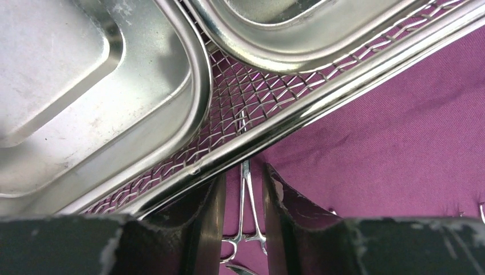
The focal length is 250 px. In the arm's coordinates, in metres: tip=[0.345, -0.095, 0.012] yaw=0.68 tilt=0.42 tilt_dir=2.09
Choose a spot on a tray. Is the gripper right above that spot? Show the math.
Tray: pixel (106, 77)
Going straight down, the gripper lands at: (243, 169)
Gap right in the picture ≈ -0.062 m
Gap up in the picture ≈ 0.059 m
Picture right, in the arm's axes = (cos(yaw), sin(yaw)) = (cos(0.68), sin(0.68)) = (0.778, 0.629)
Picture up, in the arm's axes = (-sin(yaw), cos(yaw)) = (-0.629, 0.778)
Move = gap right * picture right + gap up * picture up = -0.062 * (0.778, 0.629) + 0.059 * (-0.629, 0.778) = (-0.085, 0.007) m
New position = tip + move = (0.345, -0.095) + (-0.085, 0.007) = (0.260, -0.088) m
Length of the move = sqrt((-0.085)^2 + 0.007^2) = 0.085 m
Lined up (within 0.02 m)? 0.085 >= 0.02, so no
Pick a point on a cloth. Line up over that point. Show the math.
Cloth: pixel (384, 160)
Going straight down, the gripper lands at: (243, 169)
Gap right in the picture ≈ 0.090 m
Gap up in the picture ≈ 0.000 m
Picture right, in the arm's axes = (cos(yaw), sin(yaw)) = (cos(0.68), sin(0.68)) = (0.778, 0.629)
Picture up, in the arm's axes = (-sin(yaw), cos(yaw)) = (-0.629, 0.778)
Move = gap right * picture right + gap up * picture up = 0.090 * (0.778, 0.629) + 0.000 * (-0.629, 0.778) = (0.070, 0.057) m
New position = tip + move = (0.345, -0.095) + (0.070, 0.057) = (0.415, -0.038) m
Length of the move = sqrt(0.070^2 + 0.057^2) = 0.090 m
Lined up before moving (within 0.02 m)? 0.090 >= 0.02, so no
